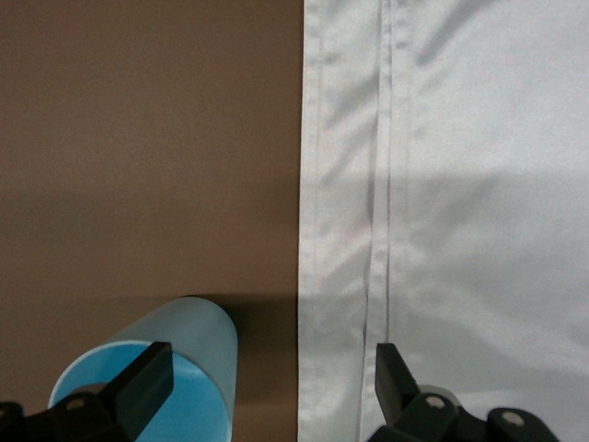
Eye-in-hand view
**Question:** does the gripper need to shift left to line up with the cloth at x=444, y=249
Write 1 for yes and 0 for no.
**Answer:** 0

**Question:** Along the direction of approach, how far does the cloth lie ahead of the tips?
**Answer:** Approx. 6.0 centimetres.

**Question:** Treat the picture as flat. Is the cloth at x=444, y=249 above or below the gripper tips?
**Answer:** In the picture, the cloth at x=444, y=249 is above the gripper tips.

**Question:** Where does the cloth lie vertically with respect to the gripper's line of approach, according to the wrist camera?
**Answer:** Estimate: 4.2 centimetres up.

